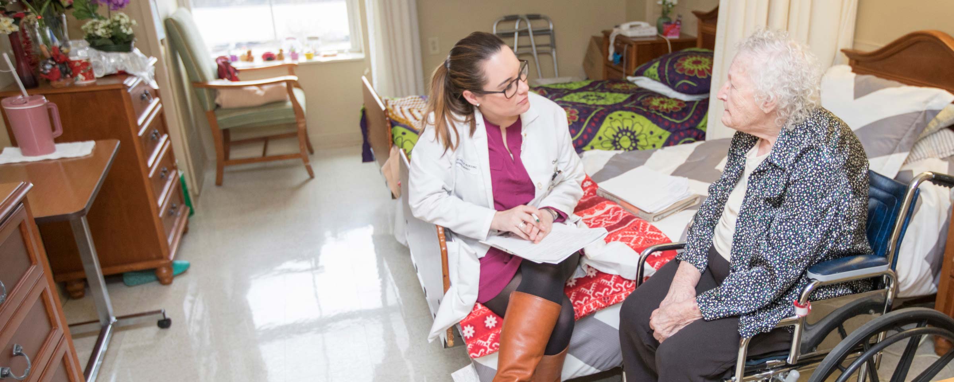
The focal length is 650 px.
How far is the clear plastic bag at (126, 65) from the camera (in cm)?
275.6
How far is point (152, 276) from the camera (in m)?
2.79
